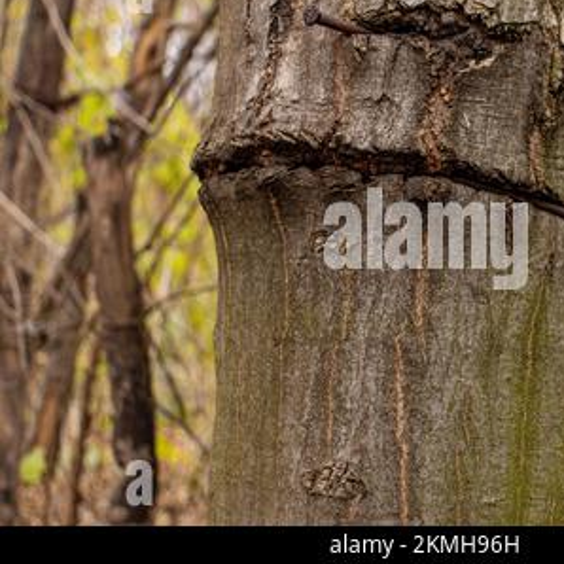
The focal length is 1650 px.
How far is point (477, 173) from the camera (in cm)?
86.6
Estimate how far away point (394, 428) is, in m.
0.854
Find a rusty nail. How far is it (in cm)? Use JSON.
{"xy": [332, 21], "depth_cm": 85.4}
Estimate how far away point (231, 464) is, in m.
0.906
